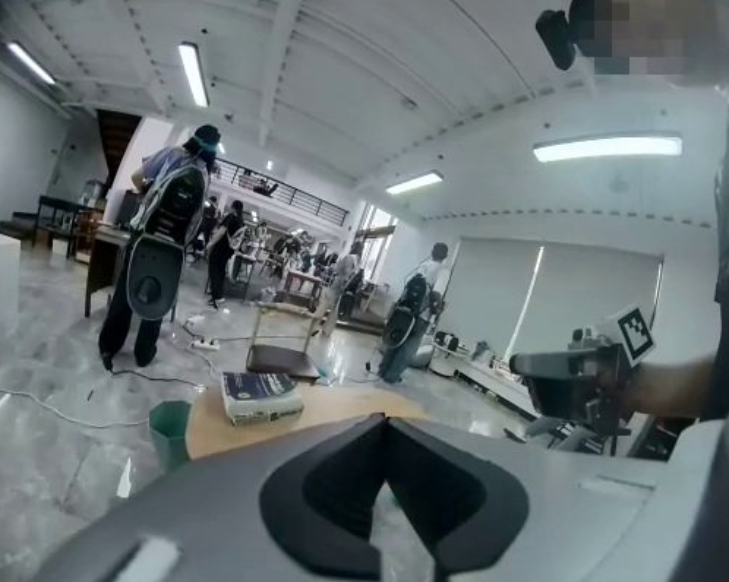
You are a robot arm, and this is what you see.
Query: Checking: how far is the table at pixel (x=333, y=410) from my camera right now, in centimeters? Answer in a sentence.
Result: The camera is 84 centimeters from the table at pixel (x=333, y=410).
Query: How far is the point at (x=454, y=250) from me, looking through this camera, in centimeters? Tell me briefly.
Result: 434 centimeters, roughly.
Query: 730 centimeters — is the point at (x=492, y=199) closer than that to the camera?
Result: yes
